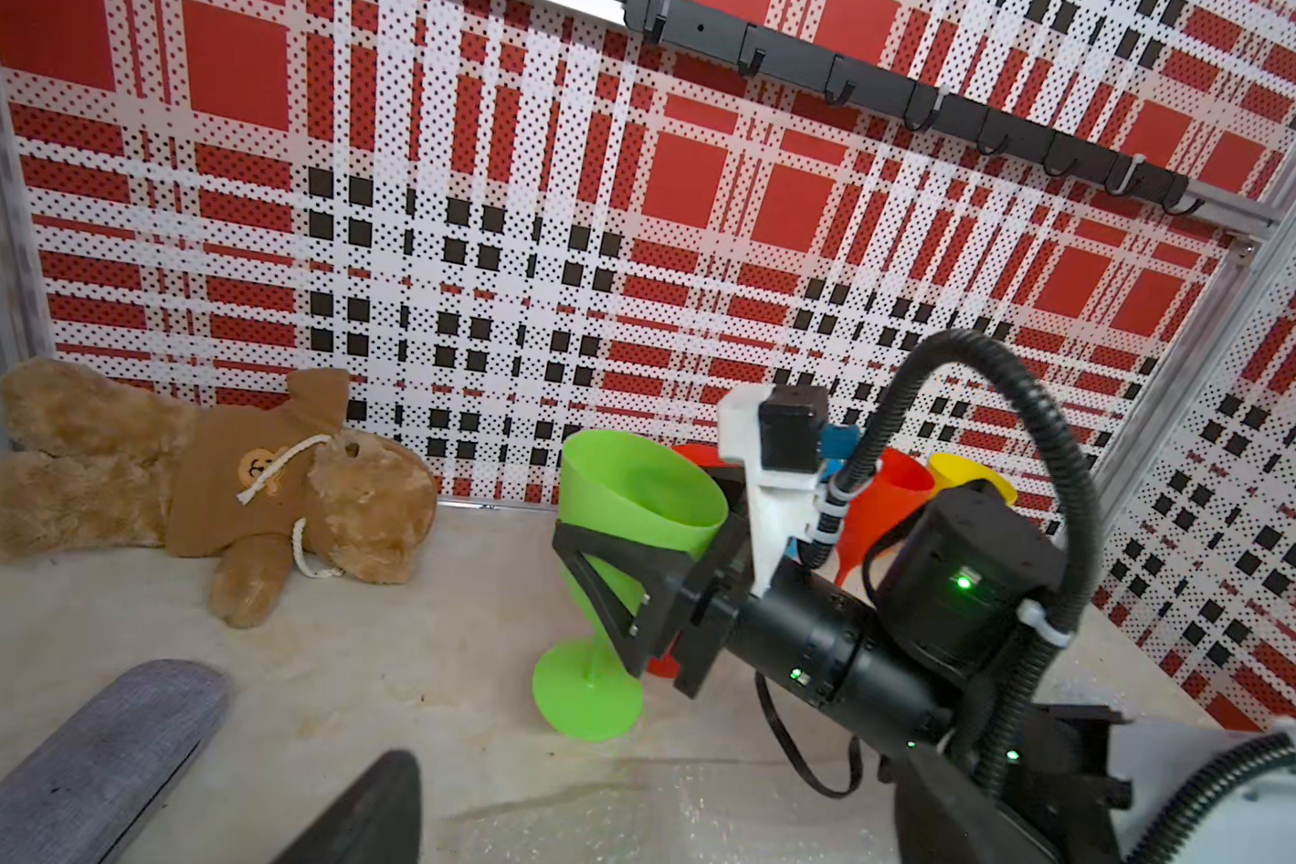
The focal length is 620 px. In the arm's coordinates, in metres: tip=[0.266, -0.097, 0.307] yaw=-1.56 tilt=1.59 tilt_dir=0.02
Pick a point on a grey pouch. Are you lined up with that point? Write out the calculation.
Grey pouch: pixel (51, 820)
Going straight down, the gripper lands: below the picture
Gap right in the picture ≈ -0.237 m
Gap up in the picture ≈ 0.130 m
Picture right, in the arm's axes = (cos(yaw), sin(yaw)) = (cos(-1.56), sin(-1.56)) = (0.011, -1.000)
Picture up, in the arm's axes = (-sin(yaw), cos(yaw)) = (1.000, 0.011)
Move = gap right · picture right + gap up · picture up = -0.237 · (0.011, -1.000) + 0.130 · (1.000, 0.011) = (0.127, 0.238) m
New position = tip + move = (0.266, -0.097) + (0.127, 0.238) = (0.393, 0.141) m
Distance to move = √(0.127² + 0.238²) = 0.270 m
Lined up (within 0.02 m)? 0.270 ≥ 0.02, so no
